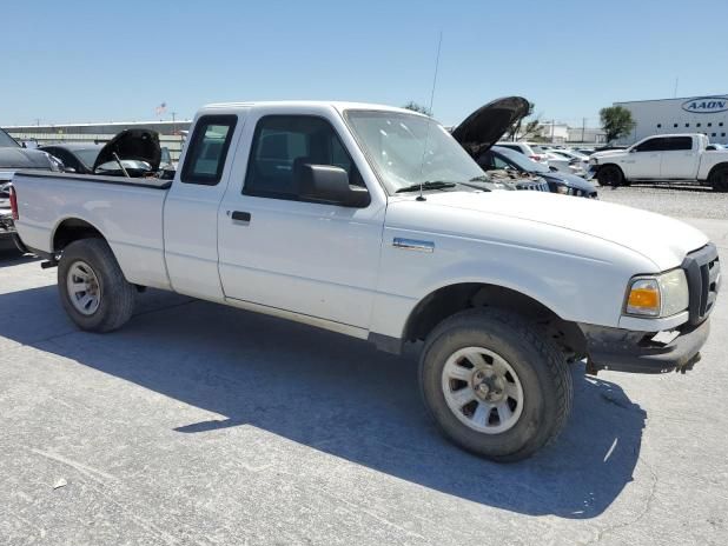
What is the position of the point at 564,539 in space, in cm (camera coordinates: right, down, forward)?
(90, 120, 272)

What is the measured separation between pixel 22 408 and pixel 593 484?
345 cm

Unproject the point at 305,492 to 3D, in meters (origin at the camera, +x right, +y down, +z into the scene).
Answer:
(-0.29, 1.10, 3.04)

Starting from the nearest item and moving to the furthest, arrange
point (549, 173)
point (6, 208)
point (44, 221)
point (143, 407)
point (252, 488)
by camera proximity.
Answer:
point (252, 488) < point (143, 407) < point (44, 221) < point (6, 208) < point (549, 173)

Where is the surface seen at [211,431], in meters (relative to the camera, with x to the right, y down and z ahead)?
(-0.91, 0.94, 3.64)

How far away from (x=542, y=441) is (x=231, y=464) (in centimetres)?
167

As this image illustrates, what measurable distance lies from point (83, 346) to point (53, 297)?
6.39 ft

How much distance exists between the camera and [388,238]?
3.58 meters

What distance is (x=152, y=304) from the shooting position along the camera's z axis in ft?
20.8

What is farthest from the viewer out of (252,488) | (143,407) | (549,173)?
(549,173)

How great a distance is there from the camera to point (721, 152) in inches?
789

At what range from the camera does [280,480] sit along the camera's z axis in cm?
314

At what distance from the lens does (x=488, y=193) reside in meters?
4.02

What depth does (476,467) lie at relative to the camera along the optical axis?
3.33 meters

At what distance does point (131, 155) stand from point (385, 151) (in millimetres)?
4004

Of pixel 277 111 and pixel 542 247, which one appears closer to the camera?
pixel 542 247

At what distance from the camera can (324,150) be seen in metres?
4.03

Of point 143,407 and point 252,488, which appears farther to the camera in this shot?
point 143,407

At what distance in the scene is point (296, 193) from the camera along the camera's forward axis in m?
4.04

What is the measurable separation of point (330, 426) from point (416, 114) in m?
2.44

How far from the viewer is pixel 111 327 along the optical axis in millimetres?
5244

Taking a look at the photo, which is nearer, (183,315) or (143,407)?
(143,407)

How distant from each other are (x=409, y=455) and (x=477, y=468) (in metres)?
0.38
